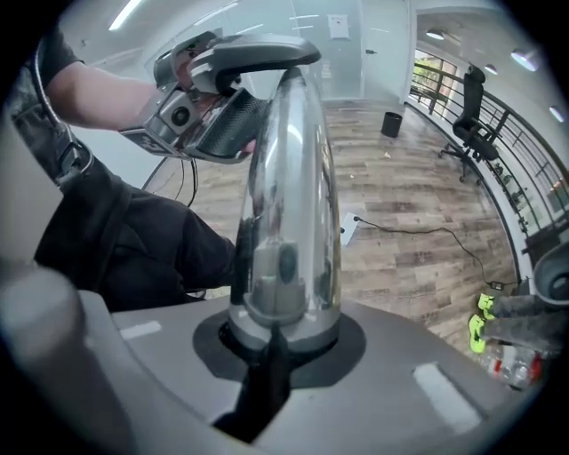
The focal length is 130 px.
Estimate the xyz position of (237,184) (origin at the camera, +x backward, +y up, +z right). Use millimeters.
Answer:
(-1270, 399, -479)

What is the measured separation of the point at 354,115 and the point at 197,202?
7.876ft

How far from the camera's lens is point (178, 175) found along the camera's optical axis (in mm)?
1699

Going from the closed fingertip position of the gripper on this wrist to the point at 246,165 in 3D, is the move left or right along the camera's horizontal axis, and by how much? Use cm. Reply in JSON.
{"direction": "left", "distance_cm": 42.7}

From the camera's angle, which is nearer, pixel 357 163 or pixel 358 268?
pixel 358 268

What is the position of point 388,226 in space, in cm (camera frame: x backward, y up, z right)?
(-78.4, -1.3, 70.2)

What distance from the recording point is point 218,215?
1137 millimetres

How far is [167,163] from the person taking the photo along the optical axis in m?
2.132

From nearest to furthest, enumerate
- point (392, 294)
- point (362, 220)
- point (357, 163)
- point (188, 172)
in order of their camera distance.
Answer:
point (392, 294)
point (362, 220)
point (357, 163)
point (188, 172)

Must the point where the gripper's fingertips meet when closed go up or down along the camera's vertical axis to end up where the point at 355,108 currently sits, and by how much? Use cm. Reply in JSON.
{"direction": "up", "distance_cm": 196.0}

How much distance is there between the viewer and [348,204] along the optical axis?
92.2 centimetres

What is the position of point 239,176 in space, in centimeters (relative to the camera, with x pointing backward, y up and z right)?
(-132.6, 50.4, -48.6)

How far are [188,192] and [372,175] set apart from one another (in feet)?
6.504

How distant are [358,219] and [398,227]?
0.301m

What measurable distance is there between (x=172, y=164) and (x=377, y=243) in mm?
3307

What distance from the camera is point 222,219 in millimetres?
1104

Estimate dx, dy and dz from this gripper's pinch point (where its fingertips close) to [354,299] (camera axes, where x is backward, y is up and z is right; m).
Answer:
(-0.547, -0.370, 0.394)

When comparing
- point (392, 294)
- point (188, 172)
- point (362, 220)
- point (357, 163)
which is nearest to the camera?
point (392, 294)

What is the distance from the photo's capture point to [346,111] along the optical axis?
1.640 metres

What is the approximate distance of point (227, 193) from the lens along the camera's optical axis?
124.4 centimetres

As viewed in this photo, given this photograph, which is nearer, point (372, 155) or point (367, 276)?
point (367, 276)

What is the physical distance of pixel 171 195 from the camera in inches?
58.40

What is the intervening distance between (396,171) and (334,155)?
605 millimetres

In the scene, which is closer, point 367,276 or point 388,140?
point 367,276

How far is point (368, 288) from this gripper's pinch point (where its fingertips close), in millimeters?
800

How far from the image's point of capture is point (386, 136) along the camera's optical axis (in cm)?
120.3

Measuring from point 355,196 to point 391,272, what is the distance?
1.907ft
